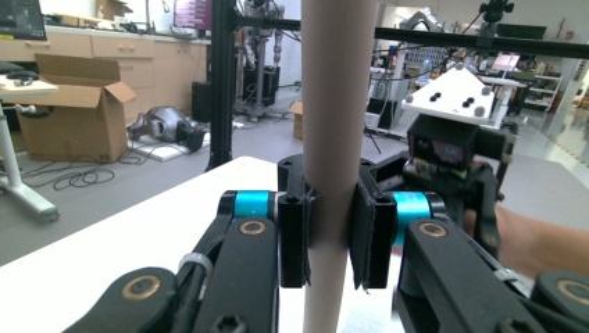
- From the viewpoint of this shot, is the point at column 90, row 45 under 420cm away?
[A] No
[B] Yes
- [B]
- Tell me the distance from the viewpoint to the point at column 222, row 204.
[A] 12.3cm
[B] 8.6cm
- [B]
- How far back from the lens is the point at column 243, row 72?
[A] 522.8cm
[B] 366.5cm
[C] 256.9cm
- [B]
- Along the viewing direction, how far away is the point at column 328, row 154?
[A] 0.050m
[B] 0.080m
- [B]
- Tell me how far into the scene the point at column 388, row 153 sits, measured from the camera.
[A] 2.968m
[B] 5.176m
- [A]
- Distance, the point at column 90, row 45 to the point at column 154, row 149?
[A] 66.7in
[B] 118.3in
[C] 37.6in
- [C]
